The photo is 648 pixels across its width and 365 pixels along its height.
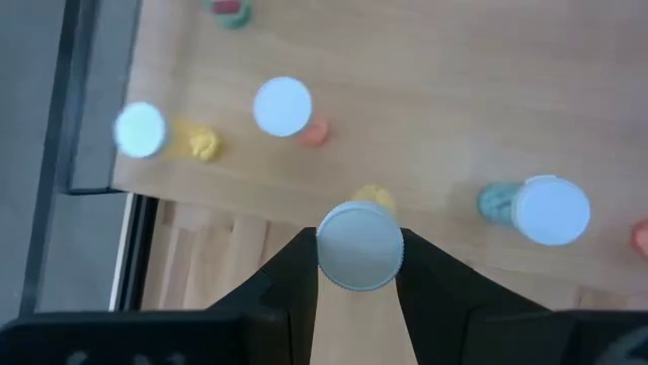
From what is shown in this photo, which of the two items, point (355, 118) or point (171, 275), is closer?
point (355, 118)

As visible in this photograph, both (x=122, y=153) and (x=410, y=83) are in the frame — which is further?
(x=122, y=153)

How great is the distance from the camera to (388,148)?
19.5 cm

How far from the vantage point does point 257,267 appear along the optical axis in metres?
0.36

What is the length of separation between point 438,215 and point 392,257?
0.353 feet

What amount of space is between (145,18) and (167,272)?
0.28 metres

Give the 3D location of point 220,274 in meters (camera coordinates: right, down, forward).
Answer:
(-0.120, 0.100, 0.370)

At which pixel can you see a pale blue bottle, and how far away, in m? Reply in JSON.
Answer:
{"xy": [536, 207], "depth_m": 0.126}

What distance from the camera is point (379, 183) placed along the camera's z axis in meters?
0.20

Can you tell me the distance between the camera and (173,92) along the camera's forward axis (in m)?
0.22

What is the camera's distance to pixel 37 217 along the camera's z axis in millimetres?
1420

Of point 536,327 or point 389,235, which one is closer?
point 536,327

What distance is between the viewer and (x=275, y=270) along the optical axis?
0.246 feet

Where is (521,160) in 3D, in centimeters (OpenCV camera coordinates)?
(11.0, -1.4, 18.4)

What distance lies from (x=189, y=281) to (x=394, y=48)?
330mm

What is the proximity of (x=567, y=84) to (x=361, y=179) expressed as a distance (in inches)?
4.93

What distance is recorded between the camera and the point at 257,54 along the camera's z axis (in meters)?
0.21

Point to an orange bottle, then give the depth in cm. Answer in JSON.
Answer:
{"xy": [287, 110], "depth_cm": 14.2}

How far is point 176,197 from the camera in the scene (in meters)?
0.22
